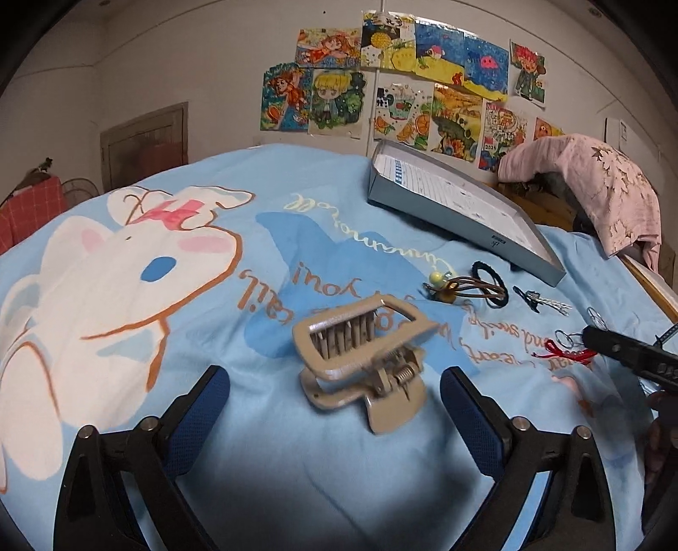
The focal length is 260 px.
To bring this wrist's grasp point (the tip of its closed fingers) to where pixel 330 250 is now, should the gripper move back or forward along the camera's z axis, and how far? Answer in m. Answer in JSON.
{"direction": "forward", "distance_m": 0.086}

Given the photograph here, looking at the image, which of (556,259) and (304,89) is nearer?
(556,259)

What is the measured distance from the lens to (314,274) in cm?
19.0

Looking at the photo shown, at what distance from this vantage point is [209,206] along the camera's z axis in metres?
0.21

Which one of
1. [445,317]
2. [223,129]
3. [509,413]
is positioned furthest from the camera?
[223,129]

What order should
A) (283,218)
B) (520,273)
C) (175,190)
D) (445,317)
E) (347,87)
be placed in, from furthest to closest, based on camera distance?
(347,87)
(520,273)
(175,190)
(283,218)
(445,317)

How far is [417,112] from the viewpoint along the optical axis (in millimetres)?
953

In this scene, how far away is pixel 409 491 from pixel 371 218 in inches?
10.59

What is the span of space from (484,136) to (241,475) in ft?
4.71

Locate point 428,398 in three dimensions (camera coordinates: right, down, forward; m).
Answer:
(0.046, 0.051, 0.116)

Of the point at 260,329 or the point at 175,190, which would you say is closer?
the point at 260,329

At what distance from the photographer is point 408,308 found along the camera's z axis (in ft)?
0.41

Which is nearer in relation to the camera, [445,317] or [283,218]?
[445,317]

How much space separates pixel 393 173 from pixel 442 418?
0.38m

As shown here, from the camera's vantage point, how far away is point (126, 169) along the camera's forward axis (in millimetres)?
1222

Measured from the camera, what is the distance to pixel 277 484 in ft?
0.26

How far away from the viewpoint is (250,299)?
139 millimetres

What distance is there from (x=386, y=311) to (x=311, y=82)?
1.28 m

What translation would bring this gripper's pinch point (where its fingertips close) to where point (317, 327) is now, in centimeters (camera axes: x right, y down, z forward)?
(-0.7, -2.1, -1.8)

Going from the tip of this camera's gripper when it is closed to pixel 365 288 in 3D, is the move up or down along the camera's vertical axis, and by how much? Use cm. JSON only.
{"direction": "up", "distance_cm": 3.9}

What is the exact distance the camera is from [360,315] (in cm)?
12.7

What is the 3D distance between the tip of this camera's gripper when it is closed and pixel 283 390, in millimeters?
31

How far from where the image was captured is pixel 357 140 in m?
1.07

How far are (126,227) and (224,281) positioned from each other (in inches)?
5.25

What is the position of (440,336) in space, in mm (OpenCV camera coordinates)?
(66, 26, 153)

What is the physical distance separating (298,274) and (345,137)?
1152mm

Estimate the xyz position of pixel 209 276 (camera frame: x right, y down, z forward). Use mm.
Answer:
(-73, -11, 141)
